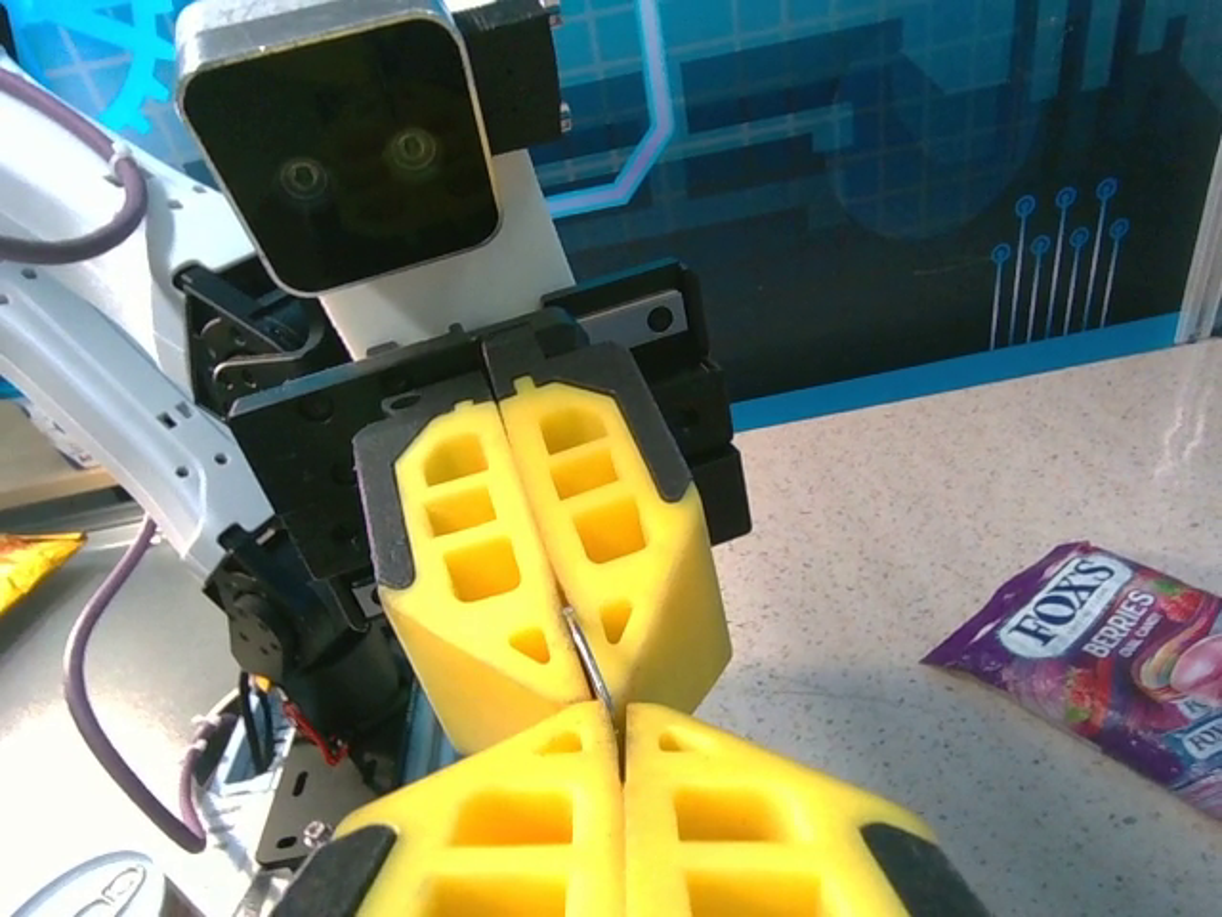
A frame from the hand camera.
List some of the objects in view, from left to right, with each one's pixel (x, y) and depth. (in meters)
1. yellow snack bag: [25, 560]; 0.624 m
2. purple candy bag: [1123, 656]; 0.369 m

